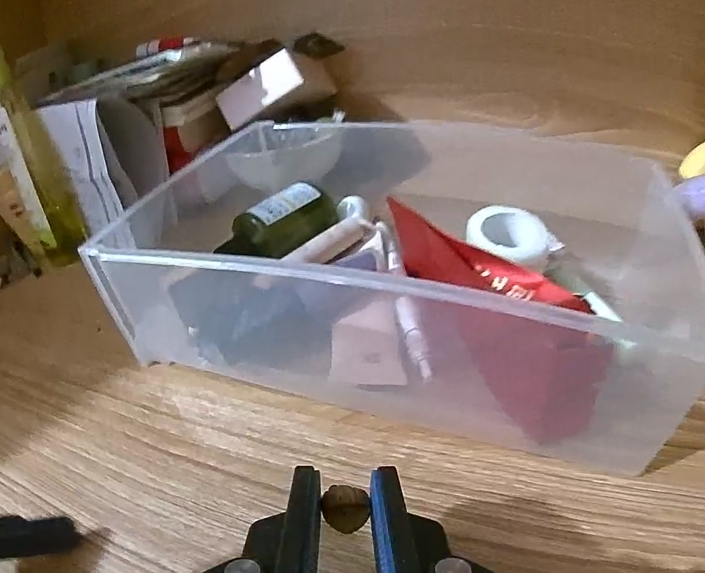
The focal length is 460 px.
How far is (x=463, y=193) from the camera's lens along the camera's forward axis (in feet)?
0.912

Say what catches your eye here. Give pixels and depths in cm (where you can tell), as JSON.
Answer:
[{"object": "yellow-green spray bottle", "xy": [23, 157], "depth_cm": 29.5}, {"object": "dark bottle", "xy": [284, 217], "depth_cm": 25.9}, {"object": "clear plastic bin", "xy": [496, 314]}, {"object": "white tape roll", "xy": [511, 232], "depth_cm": 20.9}]

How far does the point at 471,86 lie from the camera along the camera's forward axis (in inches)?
13.63

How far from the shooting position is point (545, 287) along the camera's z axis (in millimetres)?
157

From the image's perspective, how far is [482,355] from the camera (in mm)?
142

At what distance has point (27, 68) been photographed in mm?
344

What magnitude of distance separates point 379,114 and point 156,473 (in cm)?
33.2

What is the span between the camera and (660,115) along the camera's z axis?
0.965 feet

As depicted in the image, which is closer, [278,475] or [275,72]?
[278,475]

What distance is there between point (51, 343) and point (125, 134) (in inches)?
6.36

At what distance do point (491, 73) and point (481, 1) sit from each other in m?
0.062

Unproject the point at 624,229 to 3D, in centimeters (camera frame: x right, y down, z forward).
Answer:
(16.6, -4.1, 24.7)

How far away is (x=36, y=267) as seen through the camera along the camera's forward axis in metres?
0.358

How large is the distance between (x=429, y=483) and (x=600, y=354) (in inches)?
3.22

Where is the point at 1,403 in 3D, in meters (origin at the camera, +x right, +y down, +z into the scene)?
(-0.225, 0.064, 0.225)

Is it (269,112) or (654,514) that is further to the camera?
(269,112)

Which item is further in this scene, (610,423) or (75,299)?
(75,299)

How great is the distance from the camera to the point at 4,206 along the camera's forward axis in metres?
0.339
